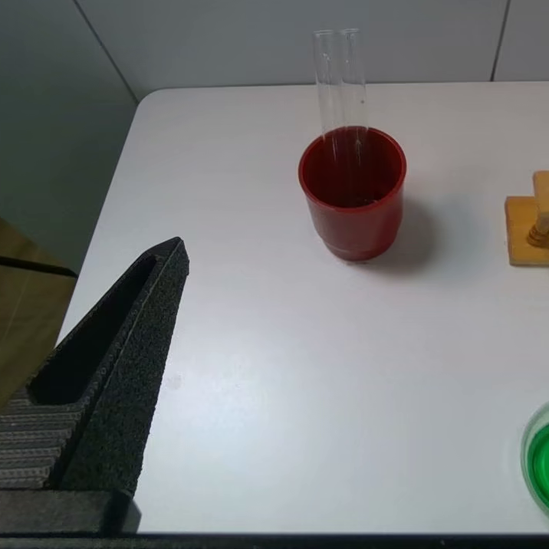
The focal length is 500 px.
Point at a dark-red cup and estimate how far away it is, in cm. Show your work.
Location: (353, 193)
Edges: (352, 127), (352, 260)
Size in the image = 260 - 127 = 133 px
True size ≈ 11.0 cm
Distance = focal length * true size / size in the image = 500 * 11.0 / 133 = 41.4 cm
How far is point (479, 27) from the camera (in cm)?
46.5
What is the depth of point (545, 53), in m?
0.486
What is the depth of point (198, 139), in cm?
52.9
